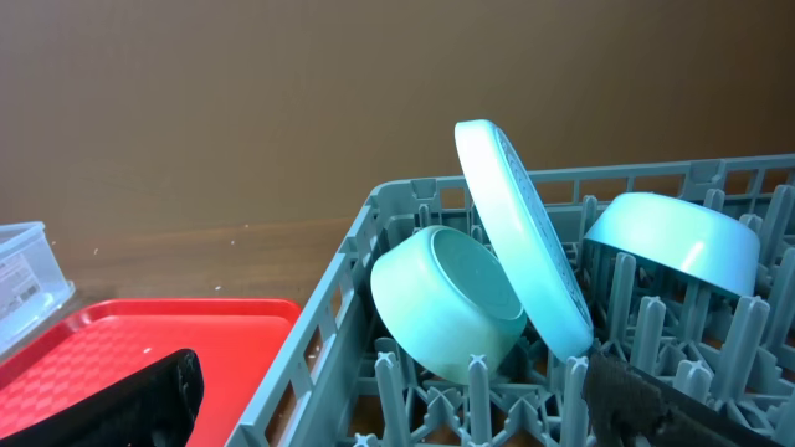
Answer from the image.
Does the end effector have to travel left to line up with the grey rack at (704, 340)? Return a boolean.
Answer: false
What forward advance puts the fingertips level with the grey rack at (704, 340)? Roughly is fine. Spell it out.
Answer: one hundred seventy-three millimetres
